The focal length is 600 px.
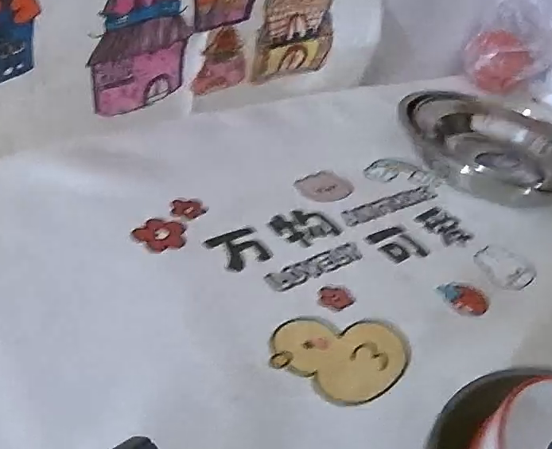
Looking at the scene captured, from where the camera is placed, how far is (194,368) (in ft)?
0.888

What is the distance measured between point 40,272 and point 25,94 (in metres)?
0.142

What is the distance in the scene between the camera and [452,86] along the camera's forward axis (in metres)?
0.631

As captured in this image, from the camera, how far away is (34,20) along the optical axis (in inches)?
13.84

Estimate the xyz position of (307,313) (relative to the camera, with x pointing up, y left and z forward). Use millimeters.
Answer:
(-47, -16, 311)

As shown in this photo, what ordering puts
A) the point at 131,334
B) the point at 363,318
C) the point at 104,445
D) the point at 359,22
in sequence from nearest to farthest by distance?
the point at 104,445
the point at 131,334
the point at 363,318
the point at 359,22

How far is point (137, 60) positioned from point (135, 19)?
0.112 ft

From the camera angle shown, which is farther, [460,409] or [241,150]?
[241,150]

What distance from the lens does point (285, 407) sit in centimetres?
26.0

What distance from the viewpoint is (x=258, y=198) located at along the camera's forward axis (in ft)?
1.281

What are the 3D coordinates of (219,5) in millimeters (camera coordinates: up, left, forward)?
(168, 46, 433)

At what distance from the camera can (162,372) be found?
0.873 ft

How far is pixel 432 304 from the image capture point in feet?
1.090

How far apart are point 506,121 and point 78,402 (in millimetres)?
441

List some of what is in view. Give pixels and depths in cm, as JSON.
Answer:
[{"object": "table", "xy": [28, 308], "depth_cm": 28.4}, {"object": "steel dish", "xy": [497, 149], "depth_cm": 49.8}]

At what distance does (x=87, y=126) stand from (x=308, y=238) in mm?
189

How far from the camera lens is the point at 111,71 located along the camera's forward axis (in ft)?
1.354

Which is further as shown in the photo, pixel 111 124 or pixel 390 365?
pixel 111 124
